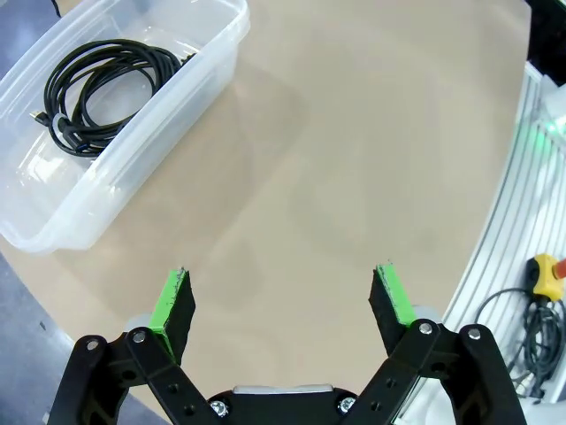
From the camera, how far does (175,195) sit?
1.124ft

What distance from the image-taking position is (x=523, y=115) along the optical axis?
0.62 meters

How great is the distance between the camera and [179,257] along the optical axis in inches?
12.85

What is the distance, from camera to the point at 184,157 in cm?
35.4

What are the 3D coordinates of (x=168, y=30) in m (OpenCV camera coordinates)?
(-0.159, -0.260, 0.375)

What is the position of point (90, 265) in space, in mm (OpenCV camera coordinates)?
(-216, 54, 314)

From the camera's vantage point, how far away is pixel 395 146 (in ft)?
1.26

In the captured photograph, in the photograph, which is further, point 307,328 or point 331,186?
point 331,186

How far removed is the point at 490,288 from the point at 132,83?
674 mm

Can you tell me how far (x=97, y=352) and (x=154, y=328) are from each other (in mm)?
23

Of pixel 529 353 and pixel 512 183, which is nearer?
pixel 529 353

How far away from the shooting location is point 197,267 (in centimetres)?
32.6

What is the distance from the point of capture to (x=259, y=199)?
35.0 centimetres

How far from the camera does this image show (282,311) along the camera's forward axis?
12.71 inches

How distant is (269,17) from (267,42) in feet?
0.19

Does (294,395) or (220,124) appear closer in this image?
(294,395)

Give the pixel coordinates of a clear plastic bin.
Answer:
(156, 134)

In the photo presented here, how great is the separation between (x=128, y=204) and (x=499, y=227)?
633mm
